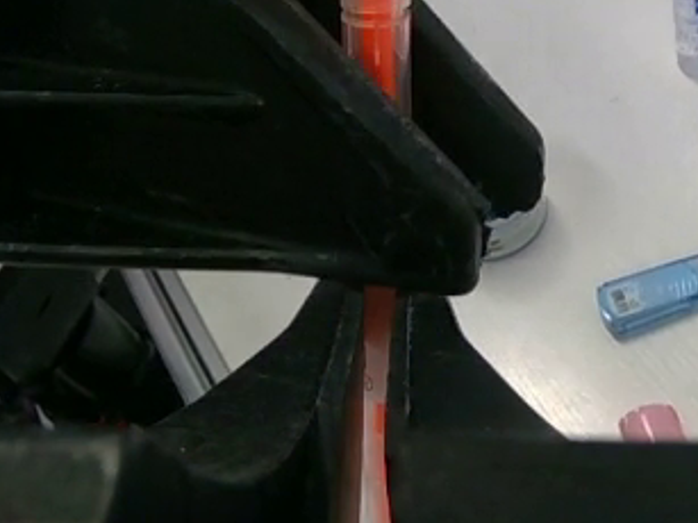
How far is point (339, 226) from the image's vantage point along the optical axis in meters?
0.125

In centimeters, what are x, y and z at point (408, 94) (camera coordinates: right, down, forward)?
(0.9, -2.4, 12.7)

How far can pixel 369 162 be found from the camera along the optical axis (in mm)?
119

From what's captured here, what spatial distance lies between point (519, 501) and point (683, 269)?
1.414ft

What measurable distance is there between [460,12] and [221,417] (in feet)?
1.788

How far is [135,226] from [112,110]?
0.057ft

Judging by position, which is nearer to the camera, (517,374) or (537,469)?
(537,469)

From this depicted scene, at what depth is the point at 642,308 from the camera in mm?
429

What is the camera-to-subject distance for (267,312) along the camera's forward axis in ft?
1.705

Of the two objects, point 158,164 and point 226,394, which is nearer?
point 226,394

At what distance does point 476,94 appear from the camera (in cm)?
13.3

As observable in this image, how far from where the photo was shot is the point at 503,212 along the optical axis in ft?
0.458

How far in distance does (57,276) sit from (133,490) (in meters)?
0.404

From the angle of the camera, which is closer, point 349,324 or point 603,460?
point 603,460

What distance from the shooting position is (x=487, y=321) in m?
0.468

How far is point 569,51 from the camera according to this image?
541mm

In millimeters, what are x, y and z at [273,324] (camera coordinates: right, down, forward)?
(-41, 34, 515)
